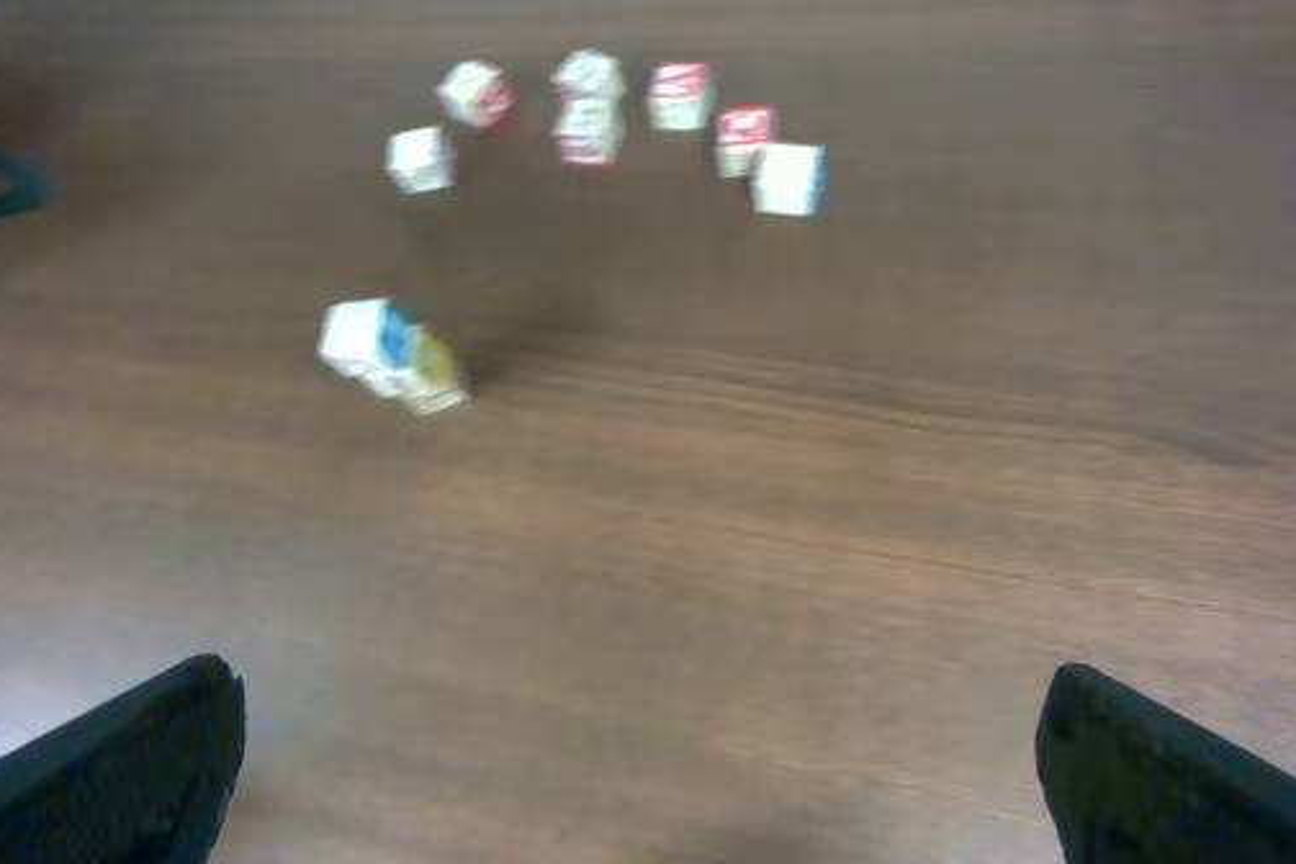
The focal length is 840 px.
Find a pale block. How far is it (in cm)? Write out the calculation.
Pixel: (788, 183)
Opposite edges: (754, 180), (824, 180)
Span in the image = 824 - 754 = 70 px
Real span ≈ 4.3 cm
Depth = focal length * real span / span in the image = 840 * 4.3 / 70 = 51.6 cm
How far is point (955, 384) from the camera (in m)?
0.456
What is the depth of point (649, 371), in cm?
49.9
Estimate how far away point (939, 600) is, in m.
0.412
